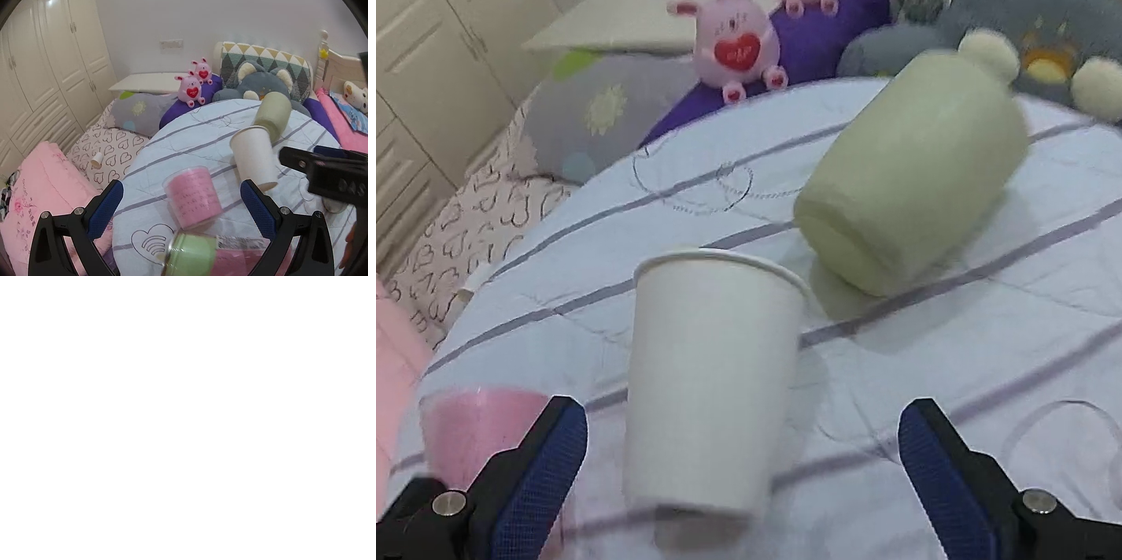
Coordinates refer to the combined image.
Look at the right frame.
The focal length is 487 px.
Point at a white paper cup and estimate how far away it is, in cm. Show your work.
Position in the image: (710, 378)
Edge pixels: (696, 513), (726, 251)
Span in pixels = sqrt((726 - 696)**2 + (513 - 251)**2) = 264 px
Physical span ~ 9.3 cm
Distance from the camera = focal length * physical span / span in pixels = 487 * 9.3 / 264 = 17.2 cm
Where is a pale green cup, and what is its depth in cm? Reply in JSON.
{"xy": [907, 181], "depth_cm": 18.8}
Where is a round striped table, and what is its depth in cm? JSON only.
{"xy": [1064, 307], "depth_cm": 19.1}
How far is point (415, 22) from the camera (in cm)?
123.4
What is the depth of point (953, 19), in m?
0.61
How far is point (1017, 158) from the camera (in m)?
0.20
